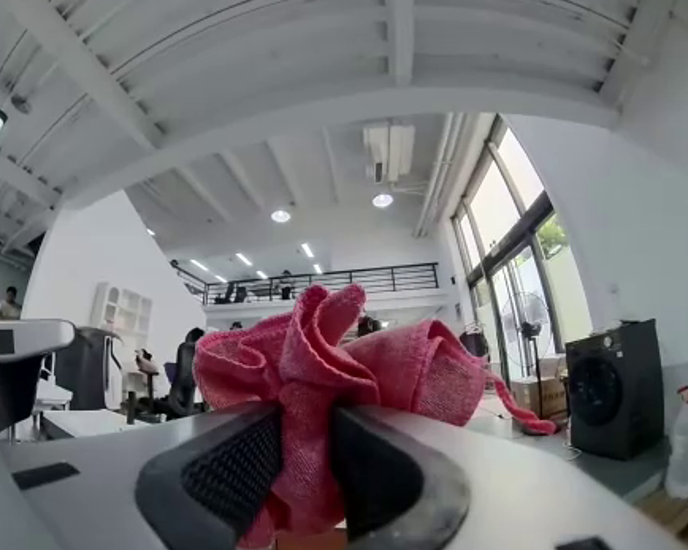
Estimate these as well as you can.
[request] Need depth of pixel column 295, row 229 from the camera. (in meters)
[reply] Around 7.203 meters
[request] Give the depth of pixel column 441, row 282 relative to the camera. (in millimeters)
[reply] Around 6303 millimeters
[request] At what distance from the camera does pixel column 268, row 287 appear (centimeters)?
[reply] Around 702.9 centimeters
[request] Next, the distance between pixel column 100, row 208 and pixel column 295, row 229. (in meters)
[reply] Around 5.237 meters
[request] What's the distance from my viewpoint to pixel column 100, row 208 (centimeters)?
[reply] Around 240.9 centimeters
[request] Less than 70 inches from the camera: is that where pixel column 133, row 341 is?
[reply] No
